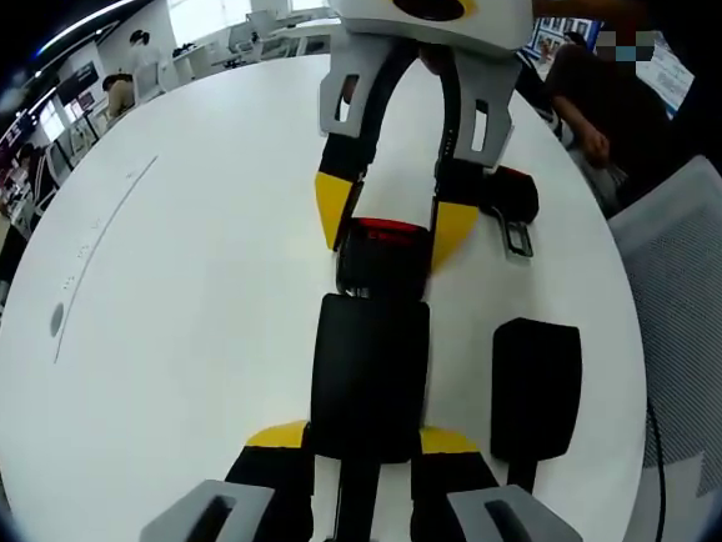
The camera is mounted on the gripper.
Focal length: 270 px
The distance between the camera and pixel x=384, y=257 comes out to 0.145 metres.
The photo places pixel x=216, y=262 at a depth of 0.168 metres.
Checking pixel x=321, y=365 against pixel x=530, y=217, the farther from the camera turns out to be pixel x=530, y=217.
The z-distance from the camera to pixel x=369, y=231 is 0.150 metres.
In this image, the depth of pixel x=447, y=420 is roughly 0.120 metres.
